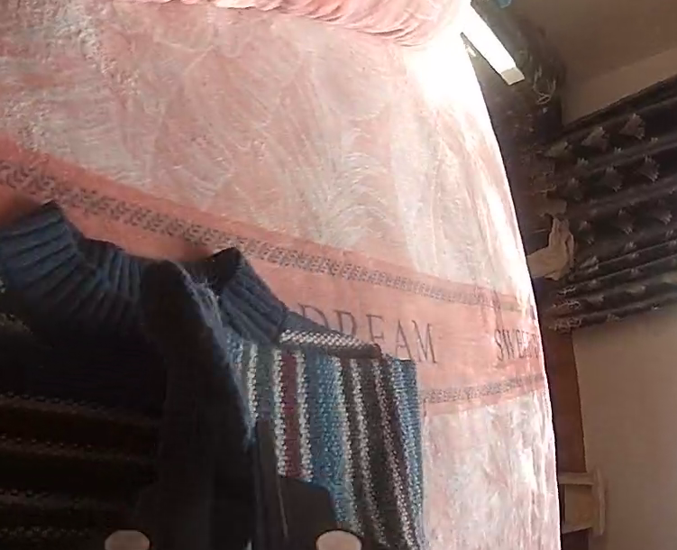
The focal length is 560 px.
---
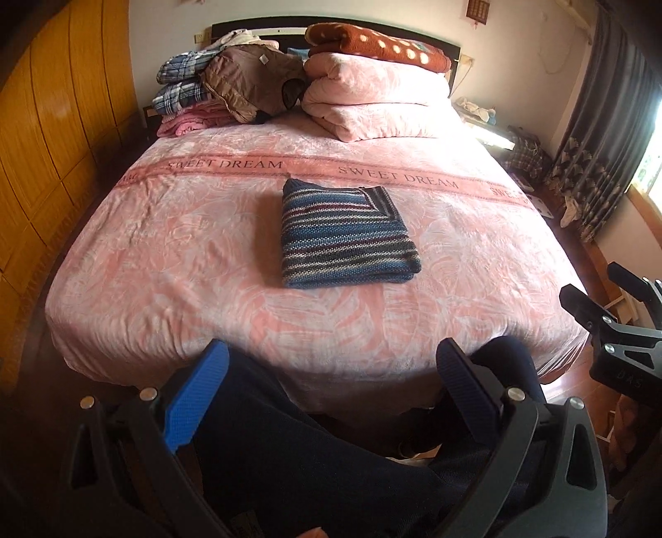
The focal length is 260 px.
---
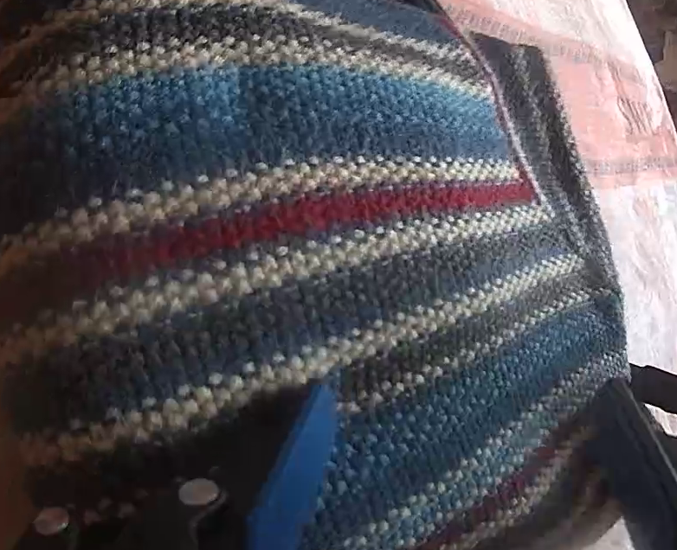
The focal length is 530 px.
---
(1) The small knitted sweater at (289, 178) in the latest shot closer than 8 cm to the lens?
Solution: no
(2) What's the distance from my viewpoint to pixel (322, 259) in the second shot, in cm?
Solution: 47.5
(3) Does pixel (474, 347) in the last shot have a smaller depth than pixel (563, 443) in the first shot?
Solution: yes
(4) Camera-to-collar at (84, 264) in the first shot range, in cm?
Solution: 26.4
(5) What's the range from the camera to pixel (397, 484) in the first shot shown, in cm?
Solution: 40.2
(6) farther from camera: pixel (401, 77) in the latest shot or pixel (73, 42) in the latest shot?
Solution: pixel (401, 77) in the latest shot
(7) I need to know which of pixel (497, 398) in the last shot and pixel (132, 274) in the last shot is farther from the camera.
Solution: pixel (497, 398) in the last shot
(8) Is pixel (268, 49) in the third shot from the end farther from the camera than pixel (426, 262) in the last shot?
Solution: yes
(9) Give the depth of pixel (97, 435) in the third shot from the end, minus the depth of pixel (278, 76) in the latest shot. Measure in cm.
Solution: 11.3
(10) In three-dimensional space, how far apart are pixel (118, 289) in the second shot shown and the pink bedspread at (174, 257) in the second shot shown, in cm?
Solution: 16.3
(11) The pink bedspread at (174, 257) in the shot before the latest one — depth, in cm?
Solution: 49.2
